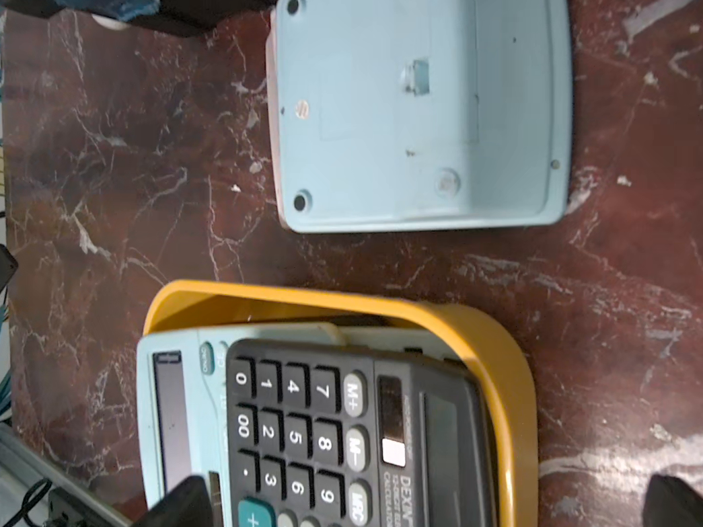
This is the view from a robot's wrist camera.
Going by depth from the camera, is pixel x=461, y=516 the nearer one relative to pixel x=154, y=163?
yes
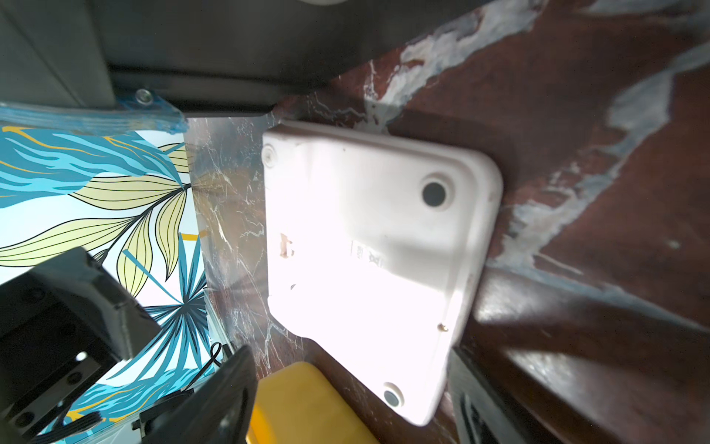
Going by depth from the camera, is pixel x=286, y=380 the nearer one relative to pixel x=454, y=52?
no
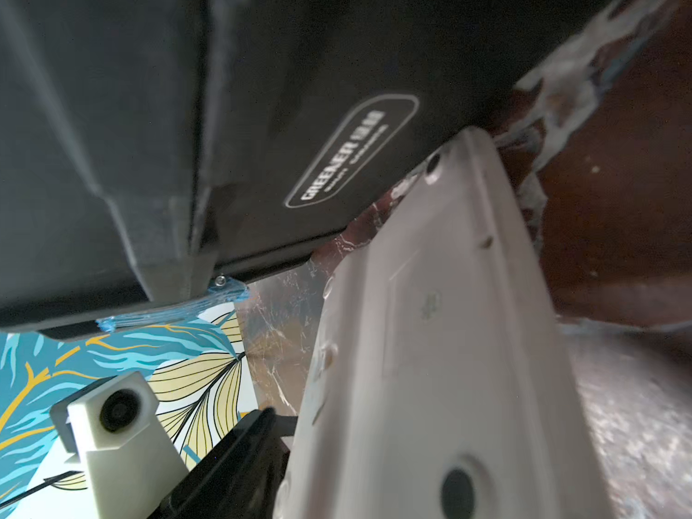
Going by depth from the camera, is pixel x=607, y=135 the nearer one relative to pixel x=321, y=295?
yes
